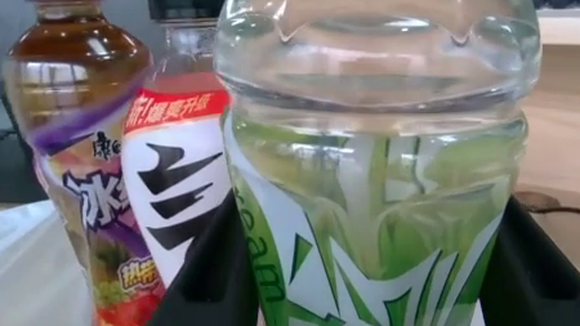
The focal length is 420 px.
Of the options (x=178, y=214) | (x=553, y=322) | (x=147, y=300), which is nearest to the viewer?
(x=553, y=322)

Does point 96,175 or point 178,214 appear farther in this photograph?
point 96,175

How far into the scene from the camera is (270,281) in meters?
0.09

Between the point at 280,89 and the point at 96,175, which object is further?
the point at 96,175

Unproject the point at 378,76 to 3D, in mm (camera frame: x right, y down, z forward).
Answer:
(15, -15, 72)

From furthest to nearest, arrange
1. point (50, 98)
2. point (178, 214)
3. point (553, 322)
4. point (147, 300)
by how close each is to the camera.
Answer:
point (147, 300), point (50, 98), point (178, 214), point (553, 322)

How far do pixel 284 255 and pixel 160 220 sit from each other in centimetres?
5.7

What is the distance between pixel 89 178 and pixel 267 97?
142 millimetres

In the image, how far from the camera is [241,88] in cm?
7.9

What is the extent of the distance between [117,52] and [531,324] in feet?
0.61

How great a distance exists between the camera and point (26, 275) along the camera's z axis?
0.24 meters

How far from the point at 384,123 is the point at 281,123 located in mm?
18

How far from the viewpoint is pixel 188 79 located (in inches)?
4.91

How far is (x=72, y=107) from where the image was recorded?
18.5 cm

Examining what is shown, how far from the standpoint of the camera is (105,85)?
0.19 m

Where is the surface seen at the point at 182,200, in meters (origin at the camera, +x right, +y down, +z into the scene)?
(-0.030, 0.011, 0.120)

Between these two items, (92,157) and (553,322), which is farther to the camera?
(92,157)

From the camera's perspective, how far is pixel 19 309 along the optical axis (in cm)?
24.1

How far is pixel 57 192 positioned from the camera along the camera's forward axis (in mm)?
200

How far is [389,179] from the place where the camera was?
0.231ft

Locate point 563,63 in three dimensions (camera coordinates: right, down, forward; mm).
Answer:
(258, -94, 376)

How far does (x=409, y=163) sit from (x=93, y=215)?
171 millimetres
